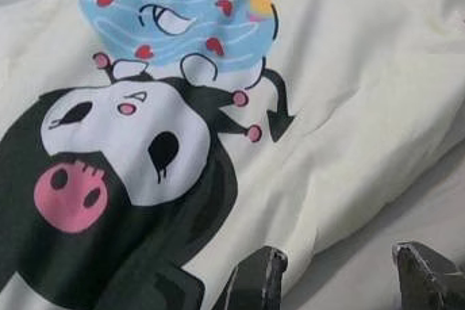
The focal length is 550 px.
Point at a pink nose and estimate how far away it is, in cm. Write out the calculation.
Location: (69, 191)
Endpoints: (34, 196), (107, 196)
Span in the image = 107 − 34 = 73 px
Actual span ≈ 3.6 cm
Distance from the camera = focal length × actual span ÷ span in the image = 550 × 3.6 ÷ 73 = 27.1 cm
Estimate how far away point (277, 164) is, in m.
0.321
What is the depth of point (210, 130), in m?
0.323
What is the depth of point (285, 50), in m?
0.355
